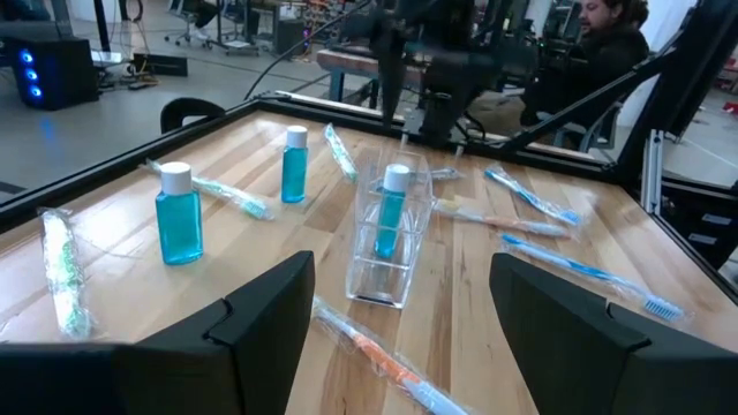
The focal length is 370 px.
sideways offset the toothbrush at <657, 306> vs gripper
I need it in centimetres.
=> right: 27.3 cm
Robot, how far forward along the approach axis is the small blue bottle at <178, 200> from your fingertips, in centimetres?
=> 19.5 cm
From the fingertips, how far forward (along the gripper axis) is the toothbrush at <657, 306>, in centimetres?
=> 21.7 cm
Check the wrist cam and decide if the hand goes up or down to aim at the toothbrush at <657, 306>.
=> down
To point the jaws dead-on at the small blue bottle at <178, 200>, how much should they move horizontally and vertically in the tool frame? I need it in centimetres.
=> left: 17.1 cm and down: 4.2 cm
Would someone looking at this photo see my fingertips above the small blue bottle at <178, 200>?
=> no
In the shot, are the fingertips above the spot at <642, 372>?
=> yes
